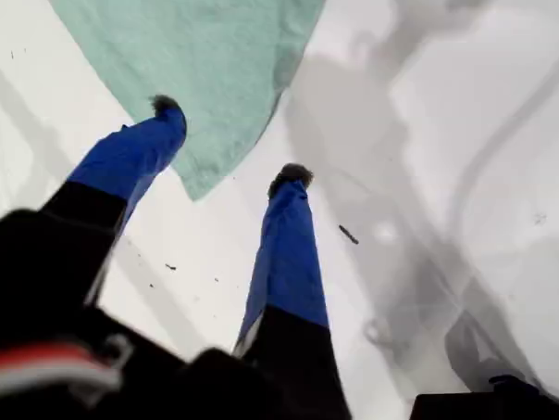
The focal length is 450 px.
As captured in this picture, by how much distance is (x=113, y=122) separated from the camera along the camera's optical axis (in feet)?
1.184

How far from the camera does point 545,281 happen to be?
238 millimetres

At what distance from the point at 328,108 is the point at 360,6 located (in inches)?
2.25

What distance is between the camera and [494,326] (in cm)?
25.8

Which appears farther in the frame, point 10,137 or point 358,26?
point 10,137

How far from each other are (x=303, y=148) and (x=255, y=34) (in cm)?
7.4

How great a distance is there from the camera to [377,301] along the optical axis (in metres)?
0.289

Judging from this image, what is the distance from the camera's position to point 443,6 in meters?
0.230

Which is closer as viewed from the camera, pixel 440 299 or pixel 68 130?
pixel 440 299

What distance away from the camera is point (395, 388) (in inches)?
11.75

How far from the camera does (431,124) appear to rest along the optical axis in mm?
247

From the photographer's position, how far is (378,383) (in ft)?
0.998

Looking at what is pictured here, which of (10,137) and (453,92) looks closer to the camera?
(453,92)

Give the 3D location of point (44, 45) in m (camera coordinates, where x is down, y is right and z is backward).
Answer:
(-0.136, -0.195, -0.376)

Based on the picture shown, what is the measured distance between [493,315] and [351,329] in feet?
0.289

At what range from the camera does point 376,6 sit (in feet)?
0.803

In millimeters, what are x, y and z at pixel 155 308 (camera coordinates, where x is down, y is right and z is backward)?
(85, -107, -394)

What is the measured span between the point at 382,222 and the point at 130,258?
229 mm

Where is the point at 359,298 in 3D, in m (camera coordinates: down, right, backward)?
(0.057, 0.052, -0.295)

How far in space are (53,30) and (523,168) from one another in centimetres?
35.6

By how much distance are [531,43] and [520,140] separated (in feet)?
0.148
